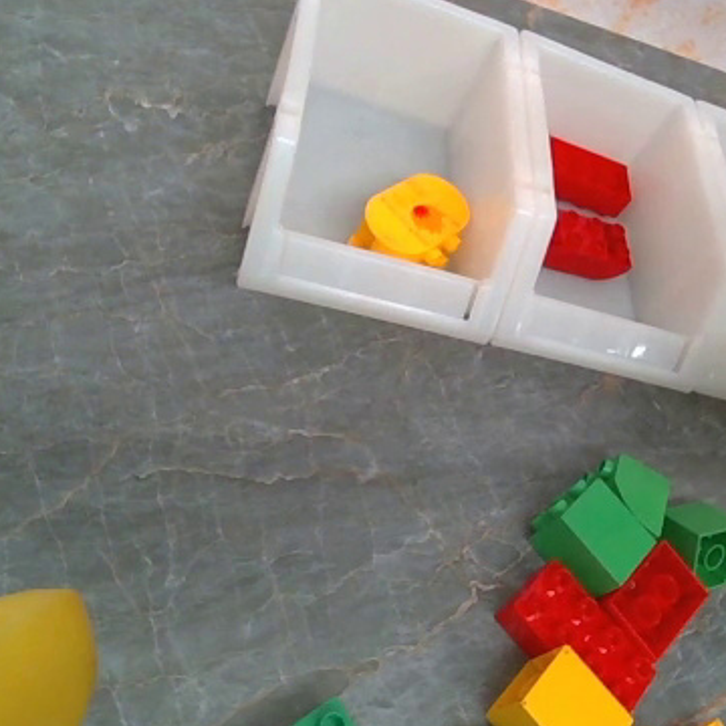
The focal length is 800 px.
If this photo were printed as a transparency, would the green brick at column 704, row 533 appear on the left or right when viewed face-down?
left
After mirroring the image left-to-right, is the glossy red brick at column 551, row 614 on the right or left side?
left
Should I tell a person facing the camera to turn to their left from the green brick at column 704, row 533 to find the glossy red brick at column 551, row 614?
no
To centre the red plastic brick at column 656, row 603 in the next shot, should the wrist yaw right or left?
right
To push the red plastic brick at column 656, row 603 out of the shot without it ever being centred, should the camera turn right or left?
left
